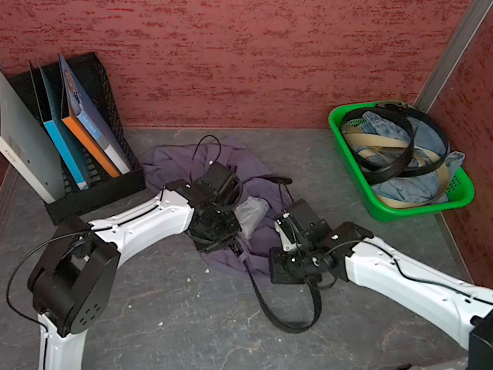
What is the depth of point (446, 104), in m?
1.091
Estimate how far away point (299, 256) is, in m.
0.710
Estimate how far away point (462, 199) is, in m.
0.971
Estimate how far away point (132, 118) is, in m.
1.226
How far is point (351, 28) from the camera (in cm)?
100.1
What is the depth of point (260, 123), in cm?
125.4
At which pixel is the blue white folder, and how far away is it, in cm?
(81, 102), 85.1 cm
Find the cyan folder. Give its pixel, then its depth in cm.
(64, 139), 86.4 cm
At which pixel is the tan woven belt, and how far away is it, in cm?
(349, 132), 114.7 cm
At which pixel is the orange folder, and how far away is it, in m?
(83, 139), 0.896 m
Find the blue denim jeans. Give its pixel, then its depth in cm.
(407, 159), 98.8 cm
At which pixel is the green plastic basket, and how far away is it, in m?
(459, 191), 1.012 m
